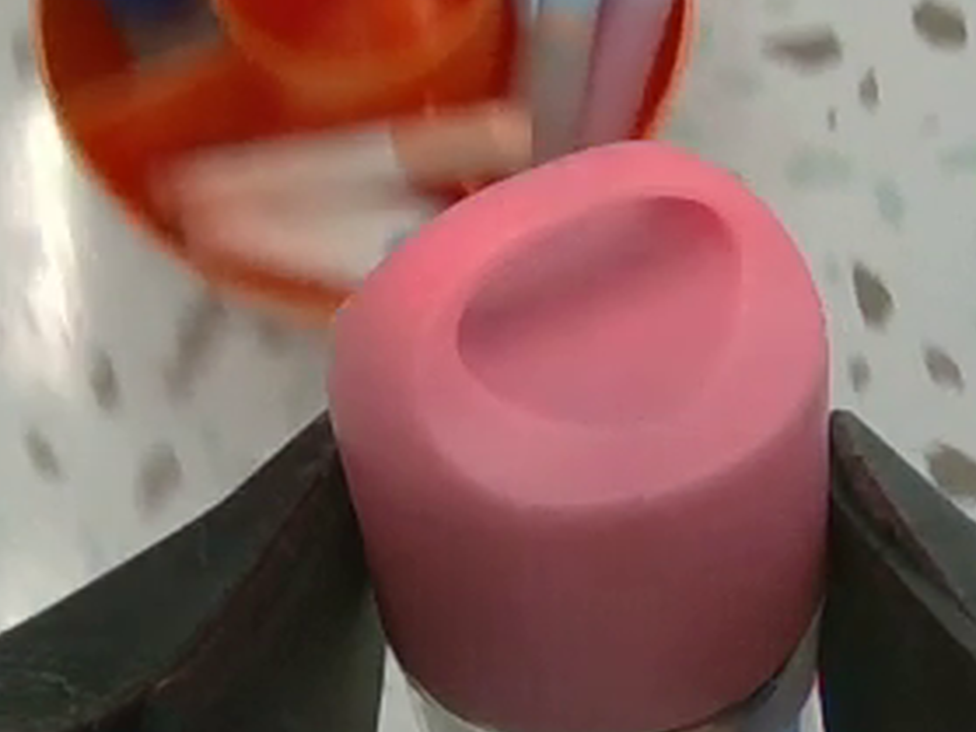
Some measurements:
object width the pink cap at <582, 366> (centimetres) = 3.8
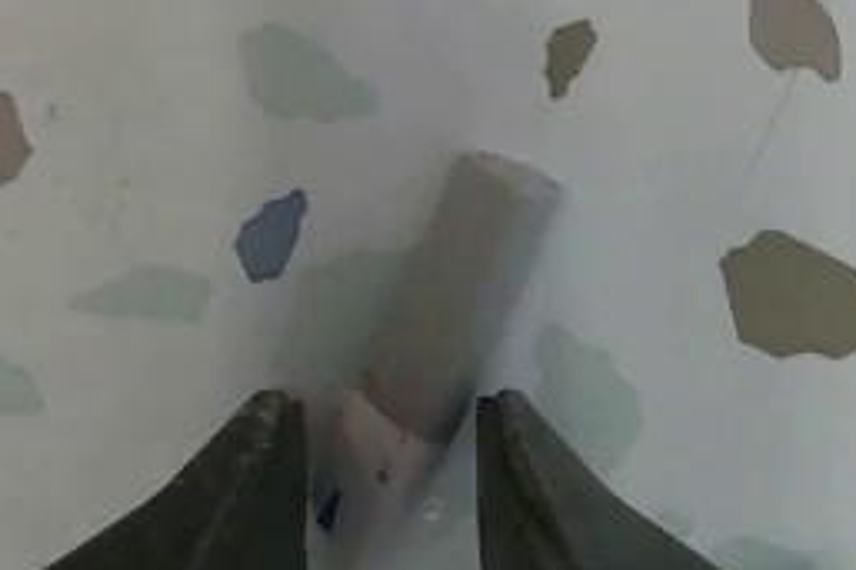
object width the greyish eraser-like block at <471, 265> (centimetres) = 1.2
